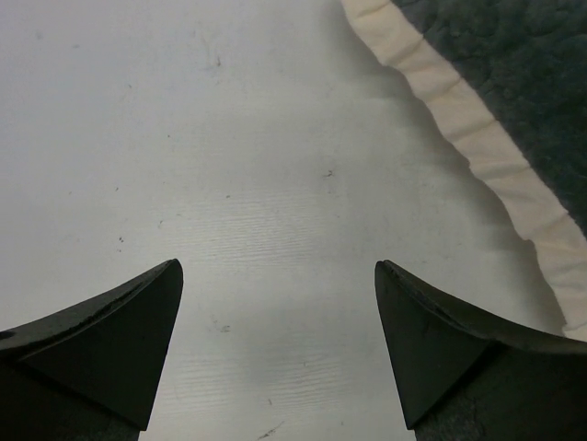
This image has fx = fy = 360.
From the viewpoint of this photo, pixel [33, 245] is 13.7 inches away.
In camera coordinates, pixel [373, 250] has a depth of 14.3 inches.
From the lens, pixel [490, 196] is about 14.9 inches away.
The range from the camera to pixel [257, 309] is 13.8 inches.
